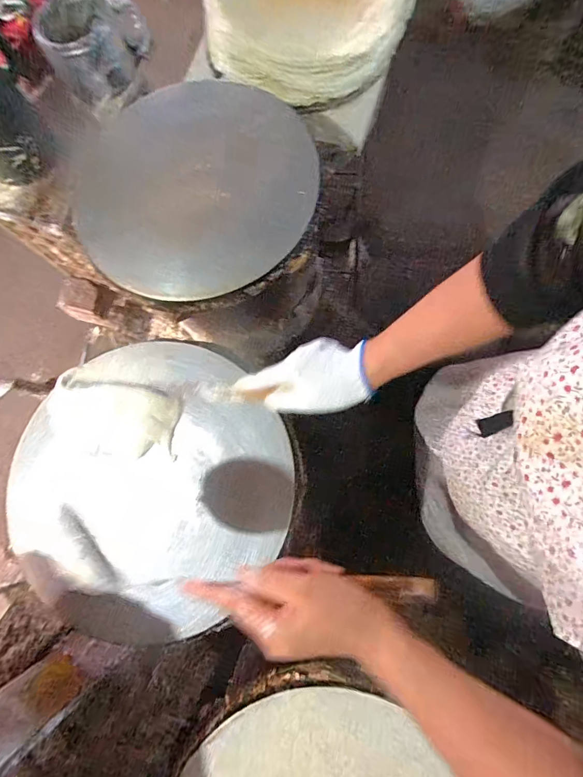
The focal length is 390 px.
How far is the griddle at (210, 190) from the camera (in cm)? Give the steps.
Edges: (74, 190), (320, 190)
Real size ≈ 37.5 cm
Size in pixels = 320 − 74 = 246 px
Distance = focal length × real size ÷ size in pixels = 390 × 37.5 ÷ 246 = 59.5 cm
